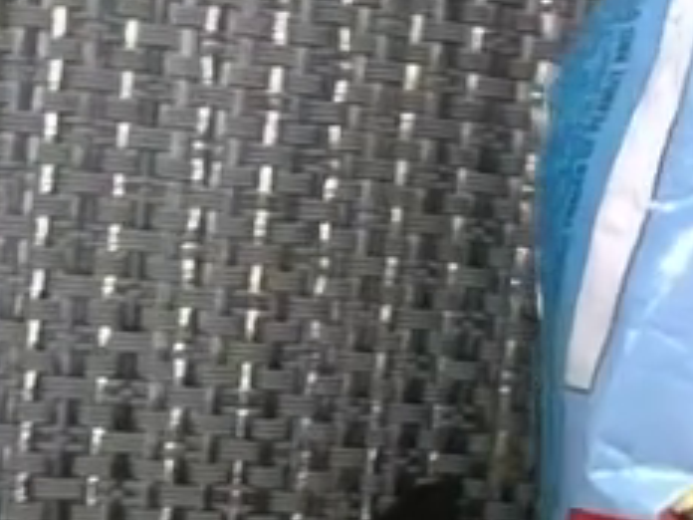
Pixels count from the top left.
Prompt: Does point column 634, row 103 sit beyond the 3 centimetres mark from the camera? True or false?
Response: True

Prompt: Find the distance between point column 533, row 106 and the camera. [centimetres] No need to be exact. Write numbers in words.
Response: Eleven centimetres

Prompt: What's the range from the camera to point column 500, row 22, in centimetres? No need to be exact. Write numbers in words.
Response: Eleven centimetres

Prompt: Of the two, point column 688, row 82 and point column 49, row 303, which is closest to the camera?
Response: Point column 688, row 82

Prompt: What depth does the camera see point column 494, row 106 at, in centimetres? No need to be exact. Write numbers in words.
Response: Eleven centimetres

